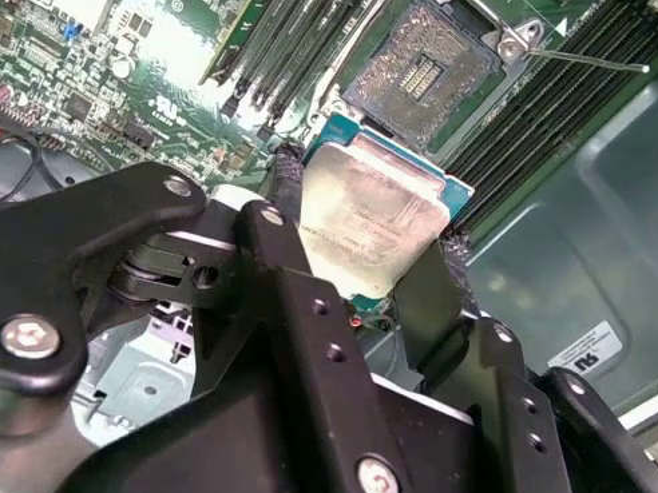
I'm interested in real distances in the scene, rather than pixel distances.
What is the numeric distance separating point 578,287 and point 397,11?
0.15 metres

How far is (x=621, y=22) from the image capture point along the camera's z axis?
0.787 ft

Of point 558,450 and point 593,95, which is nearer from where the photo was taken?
point 558,450

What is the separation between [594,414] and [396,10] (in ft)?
0.65

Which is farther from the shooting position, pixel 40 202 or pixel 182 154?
pixel 182 154

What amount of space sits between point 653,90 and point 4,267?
0.29 m

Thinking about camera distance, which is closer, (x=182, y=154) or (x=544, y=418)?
(x=544, y=418)

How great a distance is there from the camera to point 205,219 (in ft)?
0.35

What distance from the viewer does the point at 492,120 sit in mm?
269

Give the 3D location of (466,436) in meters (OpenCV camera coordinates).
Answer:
(0.023, 0.032, 0.089)

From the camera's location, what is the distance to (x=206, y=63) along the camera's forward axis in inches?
10.14

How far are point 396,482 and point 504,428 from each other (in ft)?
0.10

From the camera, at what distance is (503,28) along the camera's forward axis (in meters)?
0.24

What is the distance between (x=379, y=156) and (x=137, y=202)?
68mm

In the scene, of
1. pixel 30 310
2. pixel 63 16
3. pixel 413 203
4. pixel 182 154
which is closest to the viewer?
pixel 30 310

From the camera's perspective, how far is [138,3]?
0.24 m

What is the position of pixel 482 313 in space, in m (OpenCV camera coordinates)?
(0.038, 0.017, 0.131)

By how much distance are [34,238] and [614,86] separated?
0.27m

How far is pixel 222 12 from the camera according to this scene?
0.24 m

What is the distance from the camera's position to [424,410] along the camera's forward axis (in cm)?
8.9

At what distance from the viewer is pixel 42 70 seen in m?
0.26

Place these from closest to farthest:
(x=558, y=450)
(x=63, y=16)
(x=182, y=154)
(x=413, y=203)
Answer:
1. (x=558, y=450)
2. (x=413, y=203)
3. (x=63, y=16)
4. (x=182, y=154)

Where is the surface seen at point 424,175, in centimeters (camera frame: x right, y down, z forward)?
(2.6, -1.9, 14.3)
